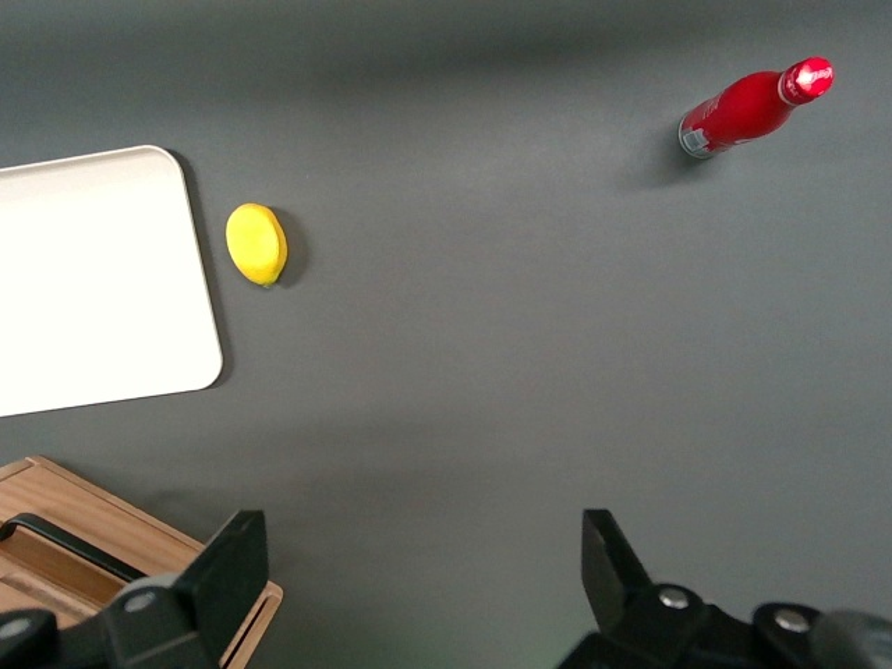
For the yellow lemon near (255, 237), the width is 5.9 cm.
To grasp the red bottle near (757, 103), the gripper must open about 5.1 cm.
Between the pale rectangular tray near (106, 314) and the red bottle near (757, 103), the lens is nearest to the red bottle.
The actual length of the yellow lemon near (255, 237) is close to 8.3 cm.
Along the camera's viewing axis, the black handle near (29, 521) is 52.2 cm out.
